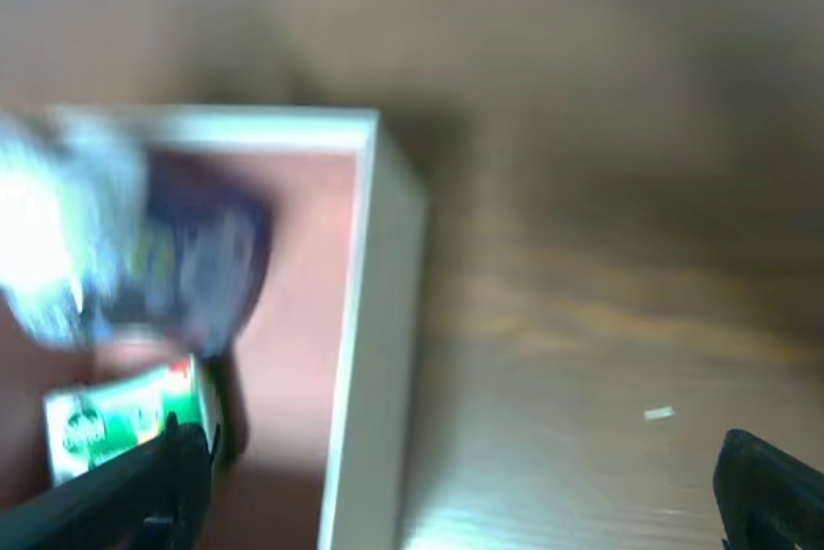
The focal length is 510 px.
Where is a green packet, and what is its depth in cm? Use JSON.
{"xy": [107, 416], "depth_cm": 25.5}
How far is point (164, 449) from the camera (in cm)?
8.2
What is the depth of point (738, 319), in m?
0.249
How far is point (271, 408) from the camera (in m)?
0.277
